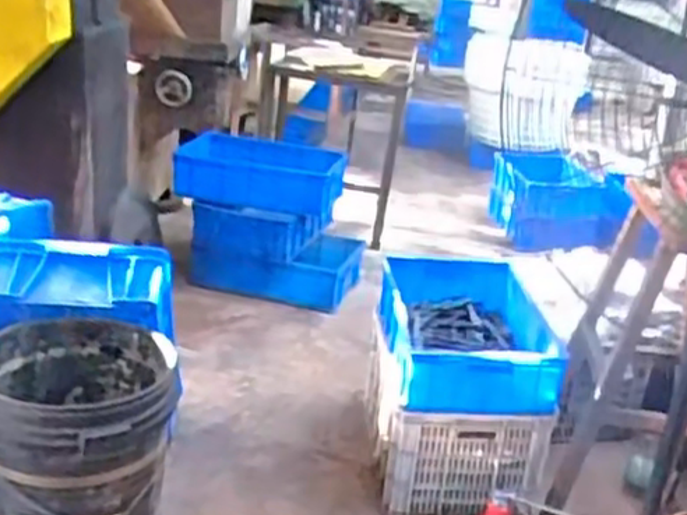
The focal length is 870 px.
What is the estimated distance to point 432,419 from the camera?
1.922 m

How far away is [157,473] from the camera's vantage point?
5.425 ft

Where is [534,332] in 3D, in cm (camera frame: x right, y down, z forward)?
(51.0, 20.2, 229.4)

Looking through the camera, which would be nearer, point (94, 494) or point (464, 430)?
point (94, 494)

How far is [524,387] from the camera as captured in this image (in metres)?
1.911

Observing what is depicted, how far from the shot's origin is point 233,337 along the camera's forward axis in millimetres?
2929

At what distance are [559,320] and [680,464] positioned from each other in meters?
0.530

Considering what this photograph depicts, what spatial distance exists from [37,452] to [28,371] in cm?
37.4

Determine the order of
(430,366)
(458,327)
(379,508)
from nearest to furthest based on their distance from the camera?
1. (430,366)
2. (379,508)
3. (458,327)

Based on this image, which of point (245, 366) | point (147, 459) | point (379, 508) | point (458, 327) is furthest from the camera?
point (245, 366)

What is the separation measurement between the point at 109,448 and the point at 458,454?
0.807m

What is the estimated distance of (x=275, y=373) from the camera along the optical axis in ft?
8.866

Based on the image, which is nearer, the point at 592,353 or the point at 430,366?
the point at 430,366

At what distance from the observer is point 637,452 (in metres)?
2.191

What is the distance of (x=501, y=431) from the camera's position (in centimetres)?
194.9

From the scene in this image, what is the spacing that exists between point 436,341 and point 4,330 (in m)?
1.074

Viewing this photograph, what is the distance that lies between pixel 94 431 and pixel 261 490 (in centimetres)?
62.1

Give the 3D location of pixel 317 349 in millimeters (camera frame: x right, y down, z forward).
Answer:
(-82, 303, 2854)

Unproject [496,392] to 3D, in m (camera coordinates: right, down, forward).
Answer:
(0.340, 0.301, 1.906)

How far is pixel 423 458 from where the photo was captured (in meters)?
1.969

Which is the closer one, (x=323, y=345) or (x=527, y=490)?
(x=527, y=490)

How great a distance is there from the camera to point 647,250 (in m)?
1.941

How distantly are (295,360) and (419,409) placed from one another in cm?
93.7
